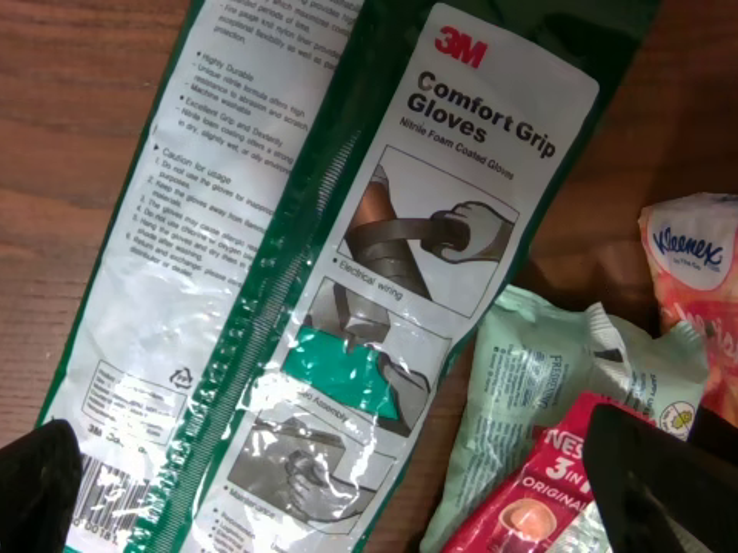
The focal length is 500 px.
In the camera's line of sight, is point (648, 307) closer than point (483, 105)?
No

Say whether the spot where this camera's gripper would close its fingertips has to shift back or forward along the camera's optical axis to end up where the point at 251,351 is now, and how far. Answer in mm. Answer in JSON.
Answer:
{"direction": "forward", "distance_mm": 80}

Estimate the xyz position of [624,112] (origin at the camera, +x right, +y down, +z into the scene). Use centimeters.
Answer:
(9.0, -5.8, 18.4)

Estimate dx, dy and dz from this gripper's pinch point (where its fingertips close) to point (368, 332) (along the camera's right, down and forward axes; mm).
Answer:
(9, -16, 75)

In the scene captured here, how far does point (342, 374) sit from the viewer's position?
0.173 meters

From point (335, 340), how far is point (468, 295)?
1.83 inches

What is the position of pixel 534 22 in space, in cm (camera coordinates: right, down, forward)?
(5.1, -8.0, 16.0)

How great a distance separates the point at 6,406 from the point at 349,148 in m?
0.168

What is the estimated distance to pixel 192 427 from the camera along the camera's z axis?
0.178 meters

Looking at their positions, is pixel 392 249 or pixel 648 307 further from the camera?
pixel 648 307

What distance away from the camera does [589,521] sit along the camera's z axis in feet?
0.593

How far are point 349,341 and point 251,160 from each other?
0.229ft

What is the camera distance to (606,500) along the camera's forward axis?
9.1cm

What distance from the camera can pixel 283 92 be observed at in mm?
160

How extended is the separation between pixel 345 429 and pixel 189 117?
0.119 m

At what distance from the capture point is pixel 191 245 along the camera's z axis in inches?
6.61

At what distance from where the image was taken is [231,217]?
167 mm

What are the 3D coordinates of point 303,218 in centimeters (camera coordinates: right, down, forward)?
(-2.2, -1.9, 16.7)

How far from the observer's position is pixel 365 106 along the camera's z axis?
159 millimetres

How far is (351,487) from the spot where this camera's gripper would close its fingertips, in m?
0.094

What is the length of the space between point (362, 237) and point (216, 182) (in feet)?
0.173

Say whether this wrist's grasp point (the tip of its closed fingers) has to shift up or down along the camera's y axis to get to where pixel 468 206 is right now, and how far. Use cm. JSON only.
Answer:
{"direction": "up", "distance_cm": 5.7}

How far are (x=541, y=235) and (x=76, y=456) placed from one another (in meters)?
0.164

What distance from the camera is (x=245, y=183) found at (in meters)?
0.165

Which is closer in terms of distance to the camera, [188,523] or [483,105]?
[483,105]
